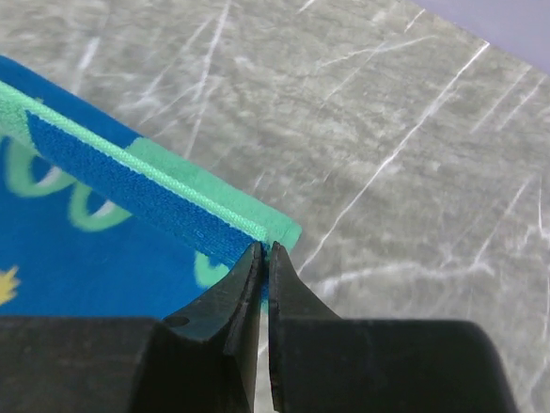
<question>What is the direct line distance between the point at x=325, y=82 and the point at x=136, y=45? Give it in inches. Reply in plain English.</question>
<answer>The point at x=136, y=45 lies at a distance from the point at x=325, y=82 of about 6.6 in.</answer>
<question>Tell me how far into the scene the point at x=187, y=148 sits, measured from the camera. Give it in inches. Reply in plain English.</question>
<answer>Relative to the camera, the point at x=187, y=148 sits at a depth of 12.4 in.</answer>
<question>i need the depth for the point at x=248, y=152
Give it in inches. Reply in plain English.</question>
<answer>Looking through the camera, the point at x=248, y=152 is about 12.6 in away.</answer>
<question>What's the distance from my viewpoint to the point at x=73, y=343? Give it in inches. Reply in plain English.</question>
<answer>Looking through the camera, the point at x=73, y=343 is about 1.3 in away.</answer>
